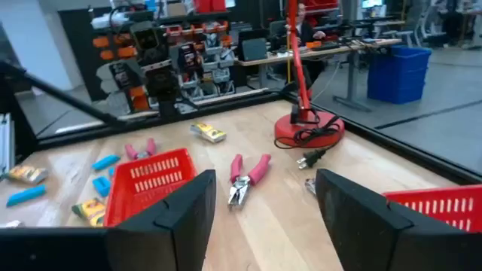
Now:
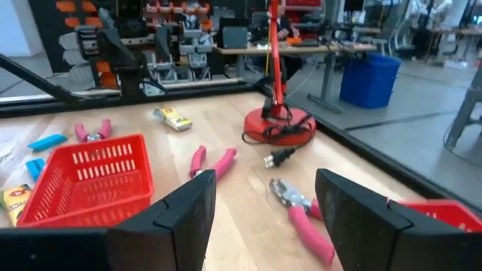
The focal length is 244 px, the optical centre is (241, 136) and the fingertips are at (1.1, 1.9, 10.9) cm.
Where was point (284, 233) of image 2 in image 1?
[321, 226]
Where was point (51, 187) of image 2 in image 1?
[119, 199]
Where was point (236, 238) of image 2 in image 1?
[280, 232]
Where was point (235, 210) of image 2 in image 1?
[275, 208]
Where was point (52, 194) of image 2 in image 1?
[120, 204]
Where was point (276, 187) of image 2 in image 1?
[312, 186]
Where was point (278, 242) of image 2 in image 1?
[317, 234]
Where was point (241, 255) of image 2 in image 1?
[285, 246]
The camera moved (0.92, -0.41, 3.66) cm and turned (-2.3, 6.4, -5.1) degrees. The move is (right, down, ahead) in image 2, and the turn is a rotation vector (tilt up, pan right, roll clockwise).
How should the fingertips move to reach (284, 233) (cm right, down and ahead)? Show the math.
In image 1: (321, 226)
Lens distortion: small
Without the rotation = (321, 226) rotated by (2.3, -6.4, 5.1) degrees = (283, 218)
Shift in y = 218 − 233 = -15 px
Pixels from centre = 218 − 136 = 82 px
Depth = (focal length × move down − pixels from centre × move ahead) ÷ shift = (244 × (-0.41) − 82 × 3.66) ÷ (-15) = (-100.04 − 300.12) ÷ (-15) = -400.16 ÷ (-15) = 26.7 cm
Right of the camera = (x − centre x) × depth ÷ focal length = (284 − 241) × 26.7 ÷ 244 = 4.7 cm
Down from the camera = (y − centre y) × depth ÷ focal length = (233 − 136) × 26.7 ÷ 244 = 10.6 cm
Offset = (right, down, depth) − fingertips = (4.7, 10.6, 26.7) − (1.1, 1.9, 10.9) = (3.6, 8.7, 15.8) cm
Is that point where the fingertips would close? no
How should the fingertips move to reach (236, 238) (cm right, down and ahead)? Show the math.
In image 1: (280, 232)
Lens distortion: small
Without the rotation = (280, 232) rotated by (2.3, -6.4, 5.1) degrees = (244, 222)
Shift in y = 222 − 238 = -16 px
Pixels from centre = 222 − 136 = 86 px
Depth = (focal length × move down − pixels from centre × move ahead) ÷ shift = (244 × (-0.41) − 86 × 3.66) ÷ (-16) = (-100.04 − 314.76) ÷ (-16) = -414.8 ÷ (-16) = 25.9 cm
Right of the camera = (x − centre x) × depth ÷ focal length = (236 − 241) × 25.9 ÷ 244 = -0.5 cm
Down from the camera = (y − centre y) × depth ÷ focal length = (238 − 136) × 25.9 ÷ 244 = 10.8 cm
Offset = (right, down, depth) − fingertips = (-0.5, 10.8, 25.9) − (1.1, 1.9, 10.9) = (-1.6, 8.9, 15.0) cm
Is that point where the fingertips would close? no
